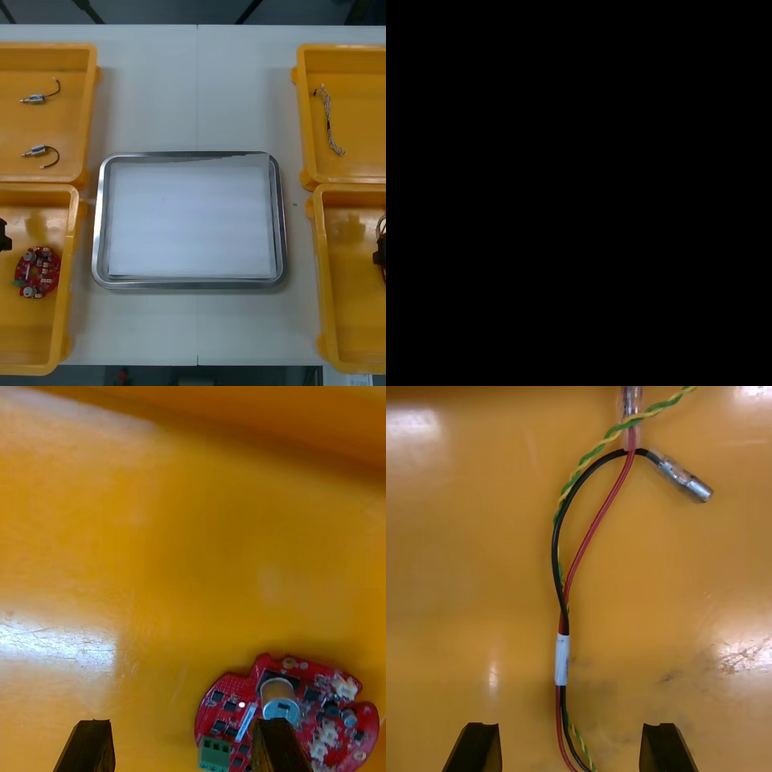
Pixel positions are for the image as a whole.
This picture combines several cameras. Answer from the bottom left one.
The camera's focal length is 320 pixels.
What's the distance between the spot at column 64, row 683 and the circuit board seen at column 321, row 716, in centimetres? 12.6
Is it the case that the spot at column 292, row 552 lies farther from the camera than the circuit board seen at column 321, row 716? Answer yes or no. No
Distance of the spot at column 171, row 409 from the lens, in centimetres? 10.7
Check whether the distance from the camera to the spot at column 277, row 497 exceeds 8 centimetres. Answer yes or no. Yes
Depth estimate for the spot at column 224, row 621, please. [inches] 5.6
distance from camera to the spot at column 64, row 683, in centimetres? 15.2
